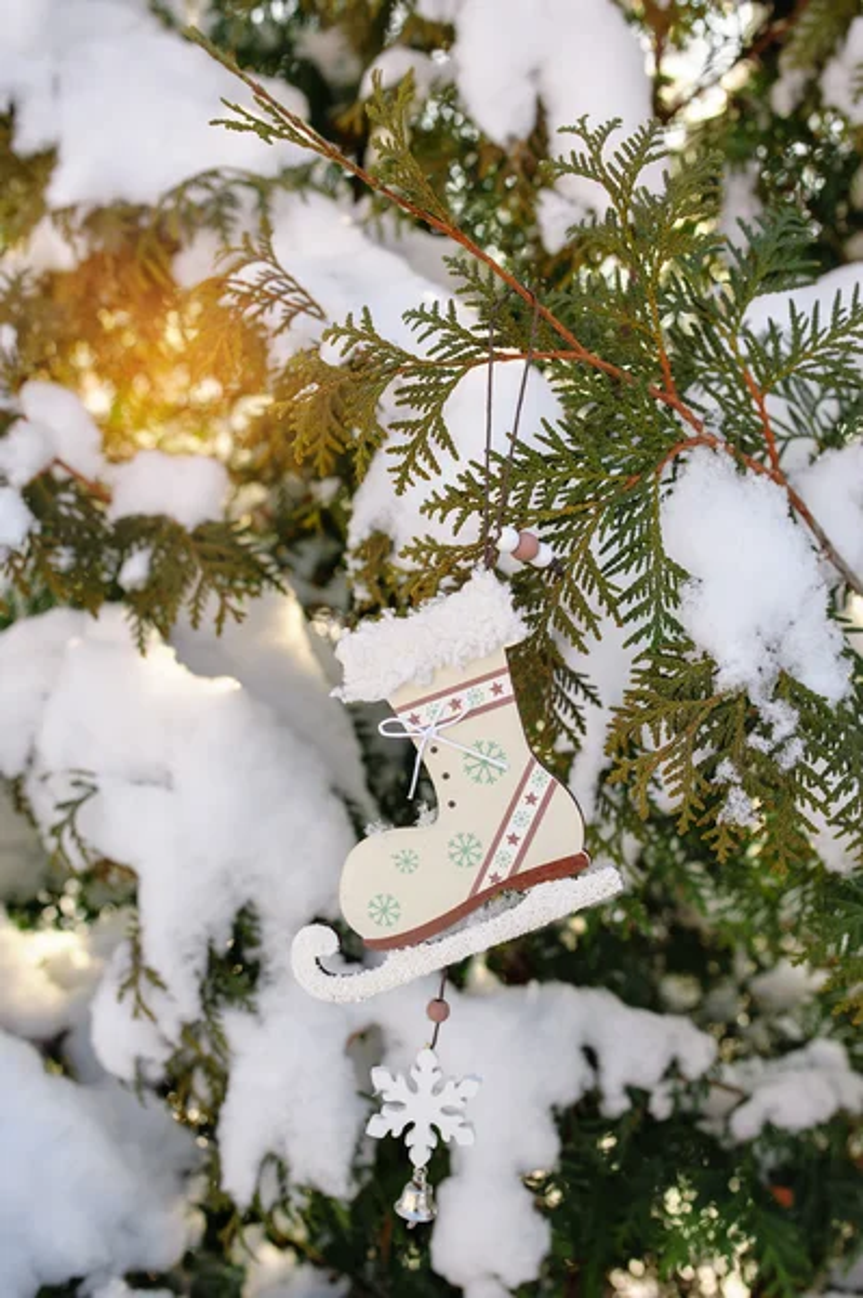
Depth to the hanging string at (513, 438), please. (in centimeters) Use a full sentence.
The camera is separated from the hanging string at (513, 438) by 42.5 centimeters.

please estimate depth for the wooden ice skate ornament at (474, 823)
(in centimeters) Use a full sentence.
Along the camera's viewing axis, the wooden ice skate ornament at (474, 823) is 43.1 centimeters out.

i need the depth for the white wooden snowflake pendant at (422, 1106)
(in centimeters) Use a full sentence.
The estimated depth of the white wooden snowflake pendant at (422, 1106) from the camera is 46.4 centimeters.

